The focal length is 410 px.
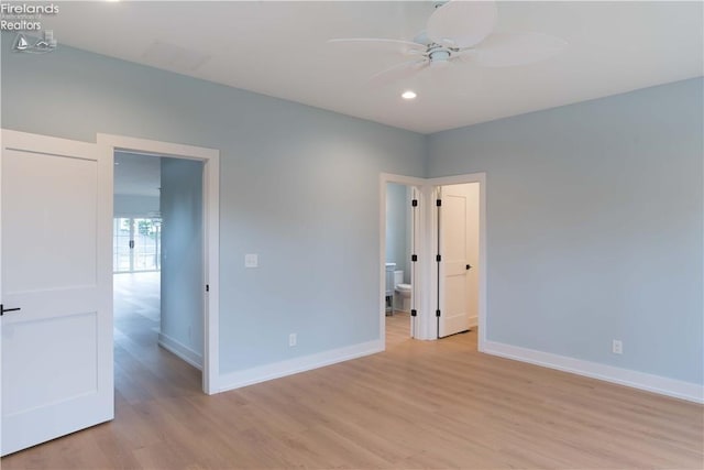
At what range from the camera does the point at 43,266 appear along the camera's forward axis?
2703 millimetres

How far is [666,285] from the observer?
3.61 metres

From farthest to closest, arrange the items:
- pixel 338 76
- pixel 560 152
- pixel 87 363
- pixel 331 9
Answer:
pixel 560 152 → pixel 338 76 → pixel 87 363 → pixel 331 9

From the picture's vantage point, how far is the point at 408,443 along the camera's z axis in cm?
276

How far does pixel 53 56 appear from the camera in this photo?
2818 mm

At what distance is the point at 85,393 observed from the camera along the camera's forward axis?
2.88 m

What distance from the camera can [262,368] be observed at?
3.91 meters

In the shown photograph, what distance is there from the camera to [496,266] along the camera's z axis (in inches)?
190

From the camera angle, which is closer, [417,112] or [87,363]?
[87,363]

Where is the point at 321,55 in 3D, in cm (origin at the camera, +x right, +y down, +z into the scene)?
(-22, -132, 302)

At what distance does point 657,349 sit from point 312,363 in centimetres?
321

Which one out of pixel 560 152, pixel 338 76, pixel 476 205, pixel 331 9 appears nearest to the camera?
pixel 331 9

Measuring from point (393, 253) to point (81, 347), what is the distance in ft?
18.7

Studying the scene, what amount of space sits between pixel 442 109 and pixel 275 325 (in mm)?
2813

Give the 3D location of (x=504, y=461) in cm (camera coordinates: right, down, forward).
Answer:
(94, 139, 253)

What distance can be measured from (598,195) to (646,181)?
1.31ft

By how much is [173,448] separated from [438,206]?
4092 millimetres

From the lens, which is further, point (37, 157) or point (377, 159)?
point (377, 159)

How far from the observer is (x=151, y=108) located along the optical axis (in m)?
3.26

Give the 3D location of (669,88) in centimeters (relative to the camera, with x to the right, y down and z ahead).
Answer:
(277, -128, 359)

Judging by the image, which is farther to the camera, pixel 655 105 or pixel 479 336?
pixel 479 336

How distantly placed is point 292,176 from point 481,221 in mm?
2342

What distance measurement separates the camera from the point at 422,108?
4.33 m
